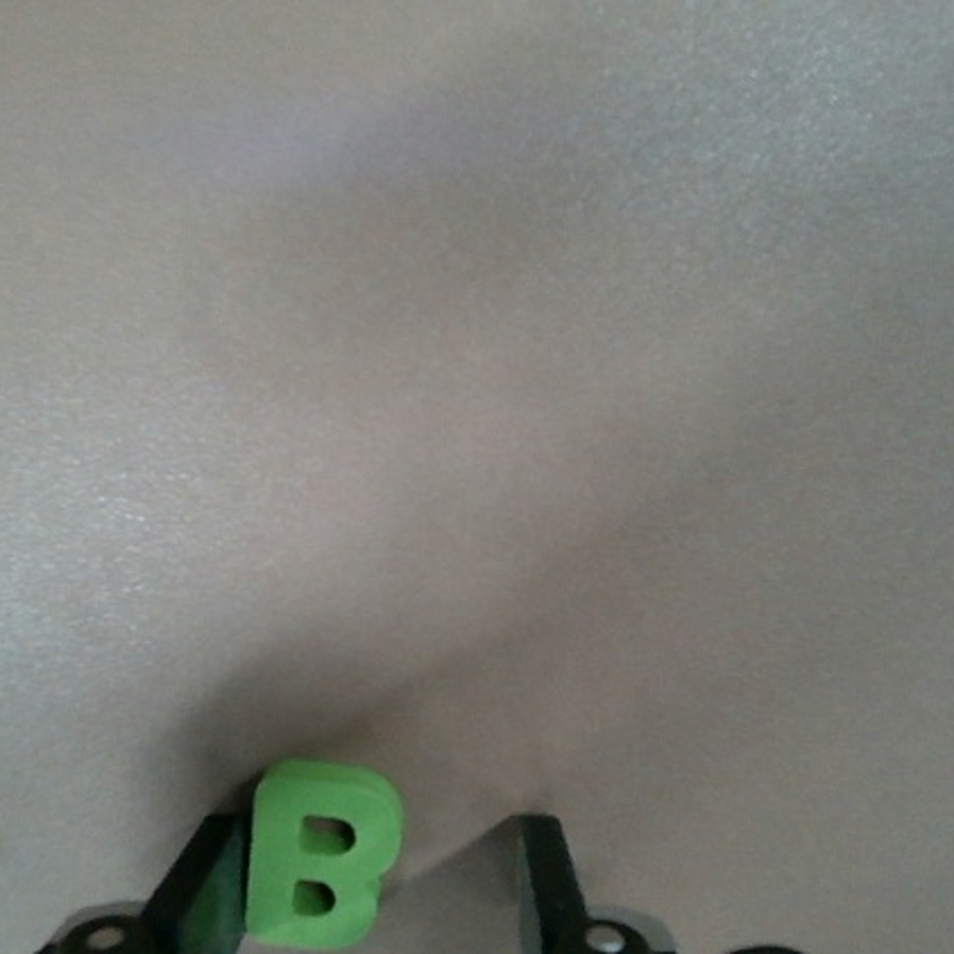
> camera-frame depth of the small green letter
The small green letter lies at roughly 15.2 cm from the camera.
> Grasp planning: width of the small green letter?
Side to side, the width of the small green letter is about 2.4 cm.
